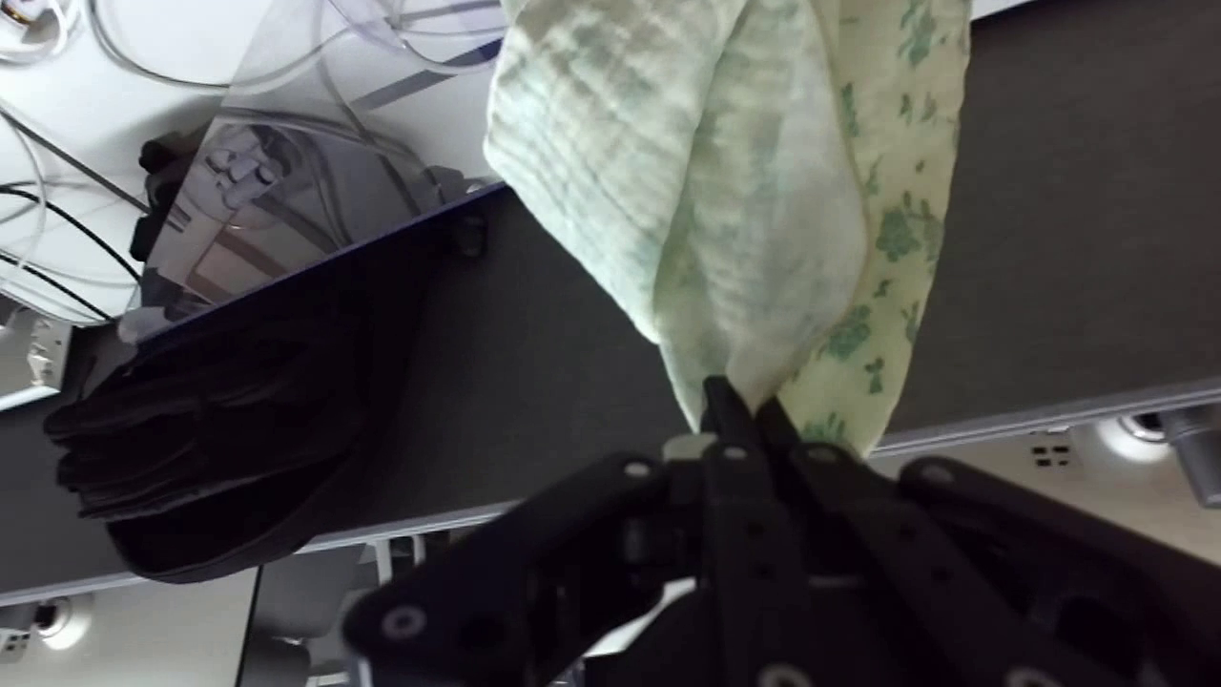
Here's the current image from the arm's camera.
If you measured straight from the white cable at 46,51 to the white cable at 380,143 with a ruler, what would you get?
About 292 mm.
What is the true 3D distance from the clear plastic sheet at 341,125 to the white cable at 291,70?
About 67 mm.
